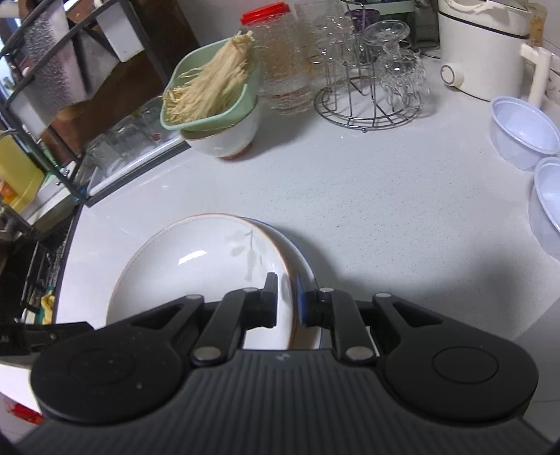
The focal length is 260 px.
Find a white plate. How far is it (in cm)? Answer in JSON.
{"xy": [210, 254], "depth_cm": 21.8}
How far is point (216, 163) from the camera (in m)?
0.37
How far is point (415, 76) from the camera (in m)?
0.26
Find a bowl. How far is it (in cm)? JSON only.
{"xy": [228, 142], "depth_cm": 31.1}
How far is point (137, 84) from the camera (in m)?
0.37
